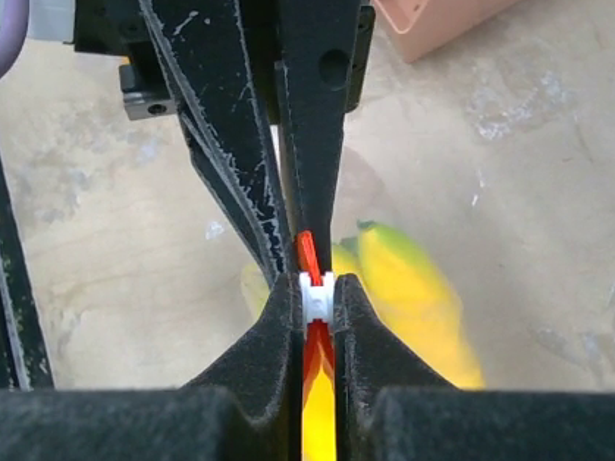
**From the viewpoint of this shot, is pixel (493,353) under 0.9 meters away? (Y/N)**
Y

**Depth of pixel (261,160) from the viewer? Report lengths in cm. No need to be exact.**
14 centimeters

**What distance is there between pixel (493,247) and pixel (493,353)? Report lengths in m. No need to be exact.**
0.08 meters

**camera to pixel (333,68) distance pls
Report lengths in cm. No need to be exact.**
14 centimeters

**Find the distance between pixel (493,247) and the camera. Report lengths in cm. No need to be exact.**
42 centimeters

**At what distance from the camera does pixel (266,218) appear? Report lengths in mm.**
150 millimeters

